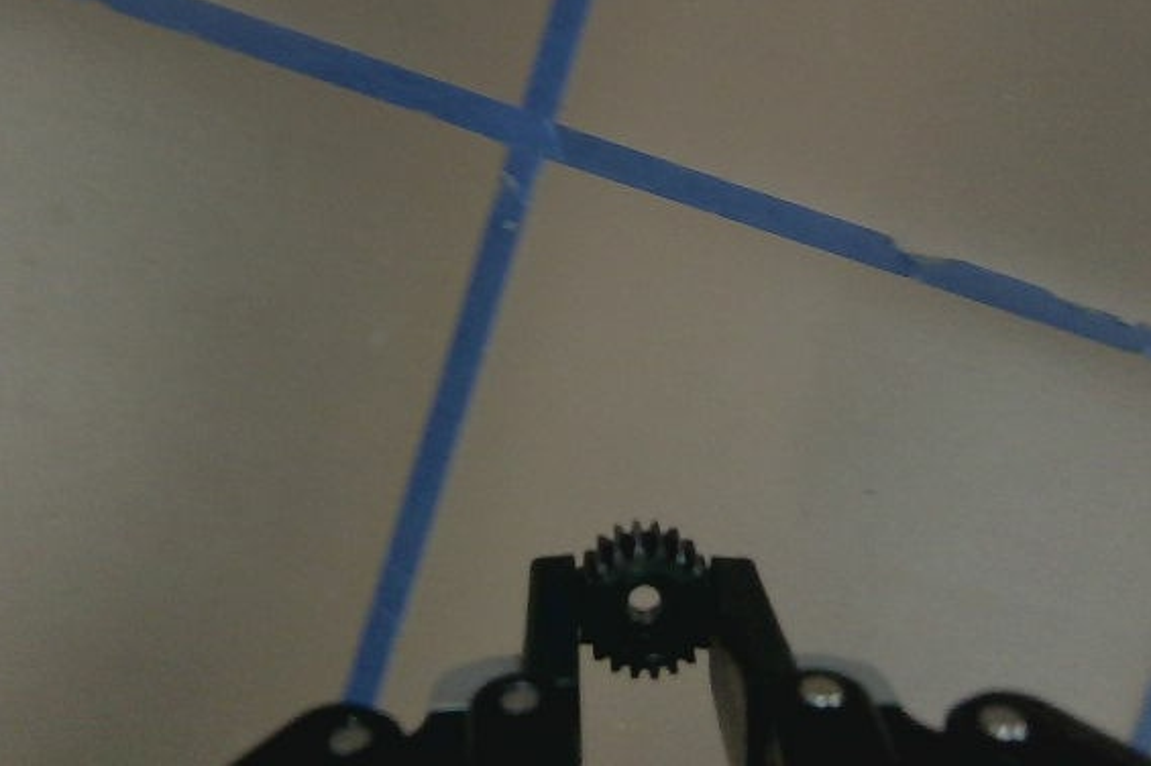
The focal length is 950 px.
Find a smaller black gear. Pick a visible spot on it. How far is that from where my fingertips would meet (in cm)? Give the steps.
Where the fingertips would meet: at (642, 618), depth ≈ 16.0 cm
Smaller black gear: at (646, 591), depth ≈ 15.1 cm
Forward = object depth - fingertip depth = 15.1 - 16.0 = -0.9 cm
Right of the fingertips ≈ 0.0 cm
Down from the fingertips ≈ -0.7 cm
Total distance = √(forward² + right² + down²) = √((-0.9)² + 0.0² + (-0.7)²) = 1.1 cm
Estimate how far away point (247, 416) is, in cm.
26.1
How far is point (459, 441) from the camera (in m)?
0.268
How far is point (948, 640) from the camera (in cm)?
29.2
